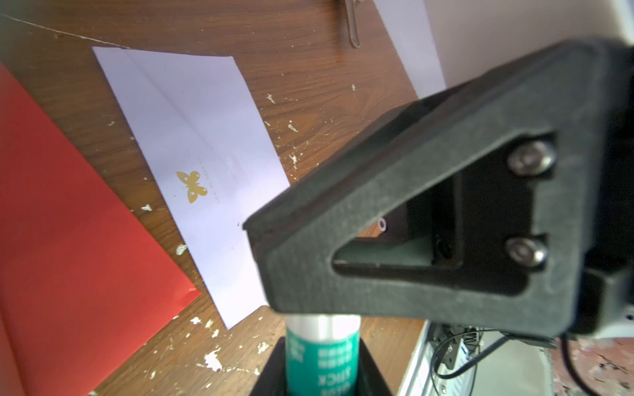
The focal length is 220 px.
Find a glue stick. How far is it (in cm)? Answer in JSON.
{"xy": [309, 362], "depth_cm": 5.8}
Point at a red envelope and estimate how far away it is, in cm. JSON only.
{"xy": [93, 286], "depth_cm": 13.7}
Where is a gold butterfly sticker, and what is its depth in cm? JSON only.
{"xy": [190, 179], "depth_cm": 18.1}
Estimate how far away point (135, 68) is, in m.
0.172
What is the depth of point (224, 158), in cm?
20.1
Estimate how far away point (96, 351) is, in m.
0.132
